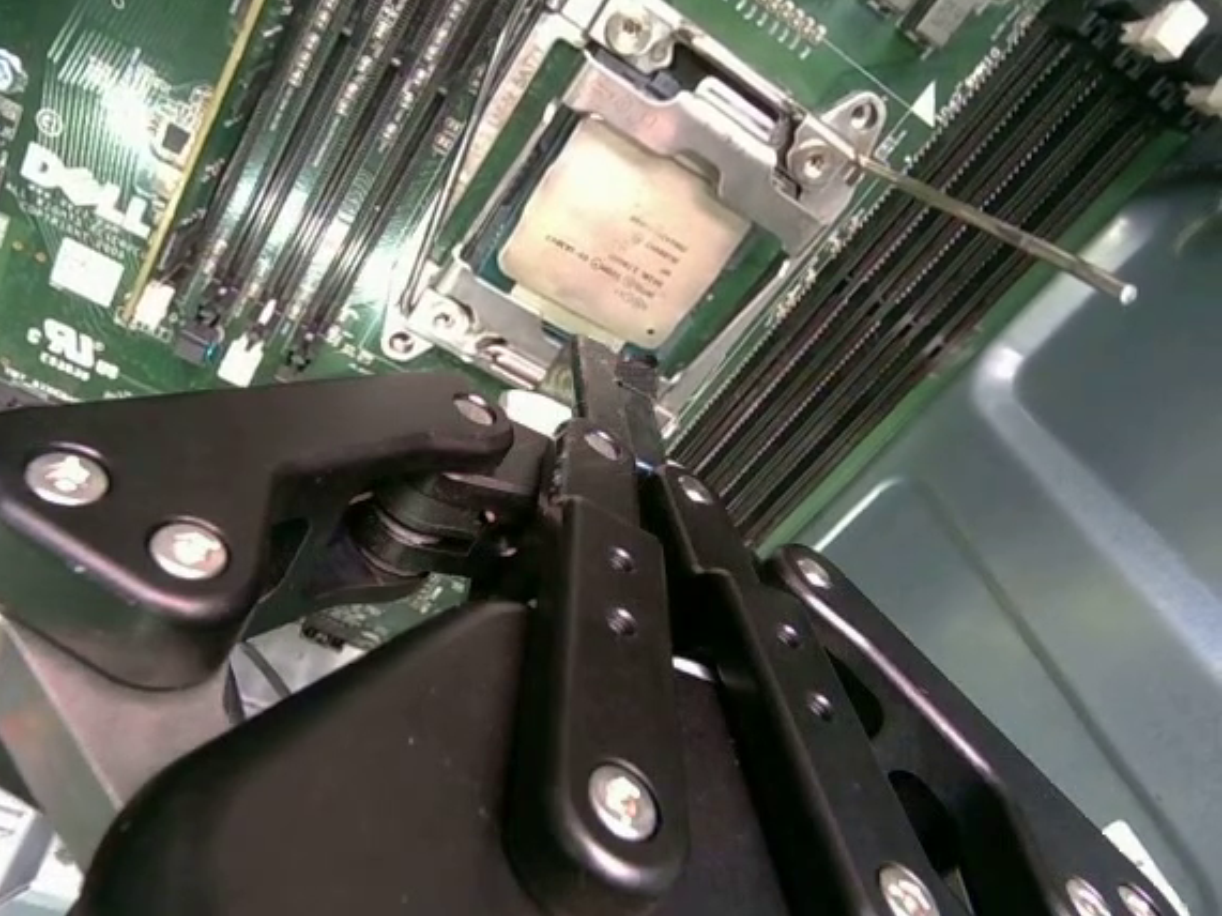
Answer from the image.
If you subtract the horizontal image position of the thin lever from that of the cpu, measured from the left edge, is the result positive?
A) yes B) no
B)
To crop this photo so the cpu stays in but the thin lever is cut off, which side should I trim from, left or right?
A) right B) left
A)
